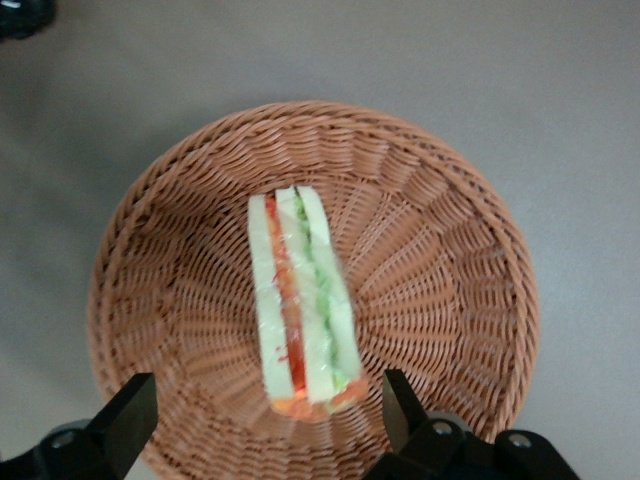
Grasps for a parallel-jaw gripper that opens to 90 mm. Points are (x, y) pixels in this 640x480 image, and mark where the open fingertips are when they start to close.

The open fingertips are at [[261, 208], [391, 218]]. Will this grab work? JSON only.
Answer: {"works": false, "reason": "slips"}

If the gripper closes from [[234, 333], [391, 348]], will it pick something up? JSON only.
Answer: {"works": true}

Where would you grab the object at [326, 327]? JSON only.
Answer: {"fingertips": [[250, 338], [365, 310]]}

